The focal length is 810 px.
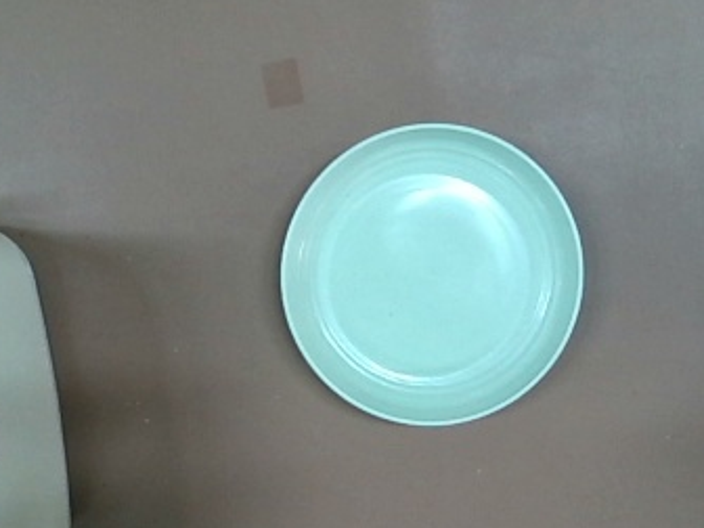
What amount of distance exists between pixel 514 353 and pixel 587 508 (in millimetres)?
129

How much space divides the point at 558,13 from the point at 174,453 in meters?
0.401

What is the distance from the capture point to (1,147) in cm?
55.9

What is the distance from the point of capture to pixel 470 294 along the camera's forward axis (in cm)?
55.8

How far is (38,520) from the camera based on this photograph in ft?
1.620

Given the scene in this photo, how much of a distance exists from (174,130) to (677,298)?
14.39 inches

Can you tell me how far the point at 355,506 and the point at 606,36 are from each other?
36.7 cm

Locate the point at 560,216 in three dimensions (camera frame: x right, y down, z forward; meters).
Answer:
(0.139, -0.031, 0.546)

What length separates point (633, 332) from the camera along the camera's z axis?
56.7 centimetres

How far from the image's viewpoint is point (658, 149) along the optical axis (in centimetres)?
56.1

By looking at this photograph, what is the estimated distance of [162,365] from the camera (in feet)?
1.856

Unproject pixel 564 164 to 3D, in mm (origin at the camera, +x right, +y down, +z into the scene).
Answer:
(145, -67, 561)

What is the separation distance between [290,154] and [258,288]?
9.4cm

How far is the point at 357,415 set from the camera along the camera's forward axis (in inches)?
22.38

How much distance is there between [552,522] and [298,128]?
0.331 m

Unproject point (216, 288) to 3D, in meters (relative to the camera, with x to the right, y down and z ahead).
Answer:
(-0.094, 0.017, 0.564)

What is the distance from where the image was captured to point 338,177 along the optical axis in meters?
0.543

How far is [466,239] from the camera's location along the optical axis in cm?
55.6
